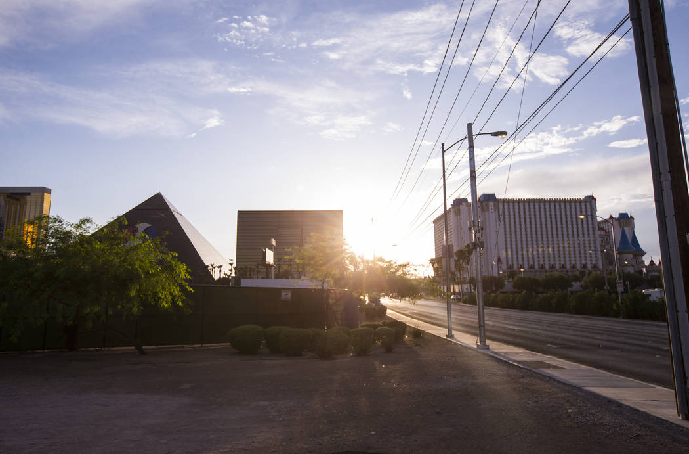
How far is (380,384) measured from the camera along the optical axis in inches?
418

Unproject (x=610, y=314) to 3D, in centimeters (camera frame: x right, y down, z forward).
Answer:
(2599, 853, 4478)

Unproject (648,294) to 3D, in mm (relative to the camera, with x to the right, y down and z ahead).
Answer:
(28531, 6340, 43000)

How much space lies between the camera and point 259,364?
14289mm

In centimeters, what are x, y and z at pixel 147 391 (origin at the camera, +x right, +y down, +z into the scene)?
(-430, 361, 1004)

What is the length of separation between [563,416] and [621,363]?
8.64 meters

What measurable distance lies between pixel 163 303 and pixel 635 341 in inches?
813

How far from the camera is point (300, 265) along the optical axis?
27.1 m

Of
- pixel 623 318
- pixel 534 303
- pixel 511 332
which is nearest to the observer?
pixel 511 332

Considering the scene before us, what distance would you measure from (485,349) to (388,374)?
7.22 metres

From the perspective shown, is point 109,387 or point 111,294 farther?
point 111,294

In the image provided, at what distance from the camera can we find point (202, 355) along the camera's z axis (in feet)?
54.1

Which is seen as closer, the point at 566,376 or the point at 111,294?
the point at 566,376

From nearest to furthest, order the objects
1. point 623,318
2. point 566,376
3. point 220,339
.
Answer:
point 566,376 < point 220,339 < point 623,318

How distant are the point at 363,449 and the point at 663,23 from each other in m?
8.47

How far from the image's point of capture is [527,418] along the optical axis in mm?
7297

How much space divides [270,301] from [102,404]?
12.9 meters

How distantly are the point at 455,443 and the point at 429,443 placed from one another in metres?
0.35

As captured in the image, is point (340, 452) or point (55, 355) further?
point (55, 355)

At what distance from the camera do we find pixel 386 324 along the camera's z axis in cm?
2148

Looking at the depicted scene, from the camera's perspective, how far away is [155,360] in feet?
50.1

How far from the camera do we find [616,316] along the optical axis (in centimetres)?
4350

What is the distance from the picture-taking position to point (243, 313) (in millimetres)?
20578
